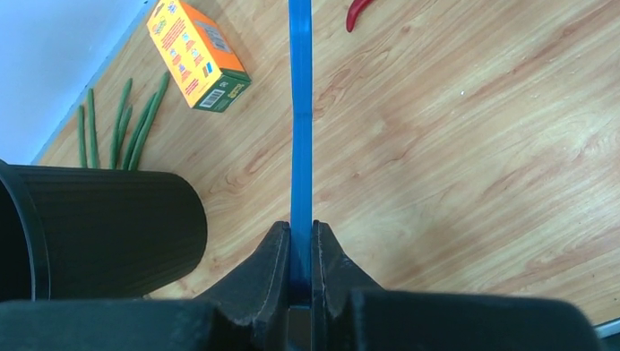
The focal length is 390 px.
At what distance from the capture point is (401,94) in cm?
46.2

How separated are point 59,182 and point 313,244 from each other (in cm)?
42.4

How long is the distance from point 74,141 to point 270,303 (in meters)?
0.850

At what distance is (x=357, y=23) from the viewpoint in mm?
484

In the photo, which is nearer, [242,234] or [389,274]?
[389,274]

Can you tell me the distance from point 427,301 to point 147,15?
2.464ft

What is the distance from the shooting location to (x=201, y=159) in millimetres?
615

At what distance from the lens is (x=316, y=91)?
0.515 m

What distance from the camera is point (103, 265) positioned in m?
0.437

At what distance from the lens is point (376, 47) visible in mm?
474

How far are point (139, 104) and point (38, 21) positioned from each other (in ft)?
0.630

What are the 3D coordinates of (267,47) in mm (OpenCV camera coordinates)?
(-61, -181, 548)

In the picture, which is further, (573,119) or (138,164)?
(138,164)

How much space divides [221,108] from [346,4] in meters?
0.229

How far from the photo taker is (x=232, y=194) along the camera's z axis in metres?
0.587

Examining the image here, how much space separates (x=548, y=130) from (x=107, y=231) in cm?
49.8

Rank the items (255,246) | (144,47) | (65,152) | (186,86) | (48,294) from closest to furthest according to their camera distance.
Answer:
(48,294) < (186,86) < (255,246) < (144,47) < (65,152)

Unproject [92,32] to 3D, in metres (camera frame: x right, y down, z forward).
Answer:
(-0.386, -0.253, 0.673)

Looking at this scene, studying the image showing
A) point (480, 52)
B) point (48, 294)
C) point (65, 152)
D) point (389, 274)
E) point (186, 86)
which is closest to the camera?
point (48, 294)

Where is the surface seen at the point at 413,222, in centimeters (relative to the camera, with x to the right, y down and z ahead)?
(12.3, 5.6, 46.0)

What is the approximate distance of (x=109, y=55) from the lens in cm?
71.6

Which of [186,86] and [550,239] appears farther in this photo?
[186,86]

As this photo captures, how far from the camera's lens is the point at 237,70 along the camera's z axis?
53.9 cm
